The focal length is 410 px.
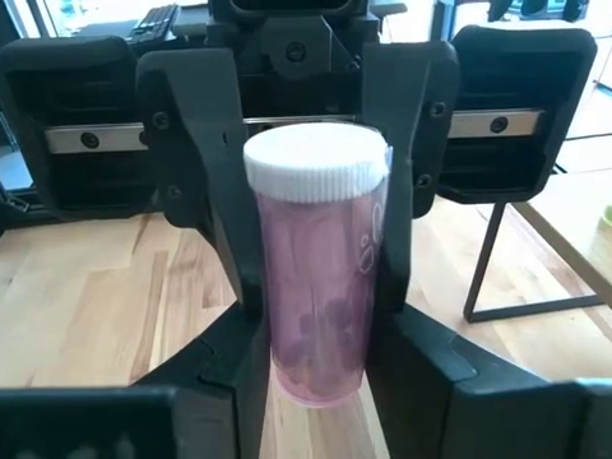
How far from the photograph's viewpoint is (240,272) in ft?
0.297

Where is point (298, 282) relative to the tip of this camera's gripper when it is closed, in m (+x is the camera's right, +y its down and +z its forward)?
(-0.005, -0.008, -0.028)

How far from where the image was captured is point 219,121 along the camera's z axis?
11.6 cm

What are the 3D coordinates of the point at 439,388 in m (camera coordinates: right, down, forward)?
(0.020, 0.024, 0.064)

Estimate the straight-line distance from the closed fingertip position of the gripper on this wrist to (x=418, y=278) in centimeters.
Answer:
34.4

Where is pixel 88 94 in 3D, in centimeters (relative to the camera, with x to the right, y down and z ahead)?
(-7.1, -4.4, 12.9)

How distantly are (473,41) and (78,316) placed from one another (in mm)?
418

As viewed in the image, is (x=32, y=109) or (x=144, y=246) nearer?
(x=32, y=109)

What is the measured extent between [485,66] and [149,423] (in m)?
0.148

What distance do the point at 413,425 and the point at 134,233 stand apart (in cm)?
49.3

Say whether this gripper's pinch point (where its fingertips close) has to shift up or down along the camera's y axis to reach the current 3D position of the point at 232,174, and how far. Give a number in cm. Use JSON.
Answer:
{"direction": "up", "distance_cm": 3.3}

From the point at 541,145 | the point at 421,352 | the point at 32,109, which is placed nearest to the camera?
the point at 421,352

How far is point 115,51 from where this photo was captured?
122mm

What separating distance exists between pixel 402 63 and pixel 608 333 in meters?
0.373

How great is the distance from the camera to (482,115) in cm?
14.7

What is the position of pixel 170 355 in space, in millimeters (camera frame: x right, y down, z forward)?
(-123, 114, 366)

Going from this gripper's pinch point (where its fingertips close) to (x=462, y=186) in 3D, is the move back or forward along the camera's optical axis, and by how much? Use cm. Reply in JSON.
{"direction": "forward", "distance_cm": 4.7}

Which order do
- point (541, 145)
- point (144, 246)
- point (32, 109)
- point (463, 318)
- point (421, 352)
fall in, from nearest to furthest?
point (421, 352), point (32, 109), point (541, 145), point (463, 318), point (144, 246)

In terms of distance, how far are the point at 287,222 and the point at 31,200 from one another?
59.4 cm

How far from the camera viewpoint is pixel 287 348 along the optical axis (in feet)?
0.301

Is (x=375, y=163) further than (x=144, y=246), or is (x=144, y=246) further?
(x=144, y=246)

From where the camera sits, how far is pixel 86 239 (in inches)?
19.76

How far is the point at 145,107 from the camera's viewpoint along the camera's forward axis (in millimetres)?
122

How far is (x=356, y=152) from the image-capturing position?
75 millimetres

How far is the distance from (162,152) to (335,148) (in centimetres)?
7.7

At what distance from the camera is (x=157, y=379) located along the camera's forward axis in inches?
2.29

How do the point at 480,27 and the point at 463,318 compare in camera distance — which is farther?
the point at 463,318
